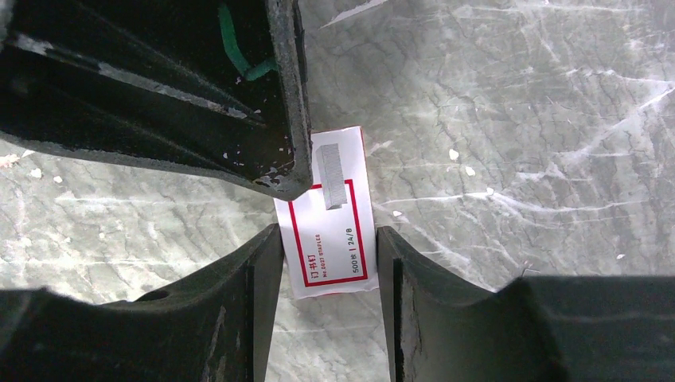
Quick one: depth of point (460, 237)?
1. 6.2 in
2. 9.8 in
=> 1. 6.2 in
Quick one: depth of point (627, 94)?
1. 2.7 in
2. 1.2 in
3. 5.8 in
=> 3. 5.8 in
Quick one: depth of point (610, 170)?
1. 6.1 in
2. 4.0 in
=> 1. 6.1 in
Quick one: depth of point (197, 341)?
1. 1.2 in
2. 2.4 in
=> 2. 2.4 in
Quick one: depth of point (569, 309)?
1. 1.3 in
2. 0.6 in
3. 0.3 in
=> 1. 1.3 in
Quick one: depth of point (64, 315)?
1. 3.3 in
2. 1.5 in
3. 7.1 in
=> 2. 1.5 in
